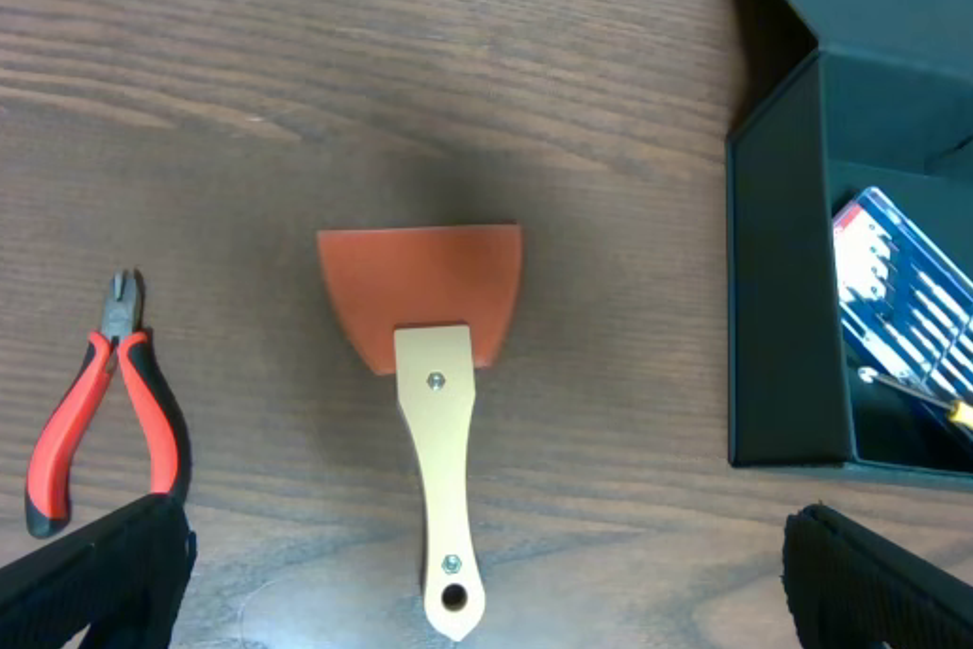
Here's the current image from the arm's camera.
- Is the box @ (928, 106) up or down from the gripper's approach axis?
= up
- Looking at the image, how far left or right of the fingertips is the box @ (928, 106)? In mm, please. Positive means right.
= +212
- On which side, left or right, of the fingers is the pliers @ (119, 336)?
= left
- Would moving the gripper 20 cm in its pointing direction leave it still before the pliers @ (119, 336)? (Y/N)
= N
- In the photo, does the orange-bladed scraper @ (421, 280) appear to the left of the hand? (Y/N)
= Y
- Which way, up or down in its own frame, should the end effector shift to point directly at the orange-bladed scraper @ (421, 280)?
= down
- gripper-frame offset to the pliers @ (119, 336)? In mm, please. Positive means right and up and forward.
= (-156, -48, +156)
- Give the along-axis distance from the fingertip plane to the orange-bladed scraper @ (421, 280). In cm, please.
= 19.2
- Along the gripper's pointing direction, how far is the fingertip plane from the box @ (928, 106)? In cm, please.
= 23.9
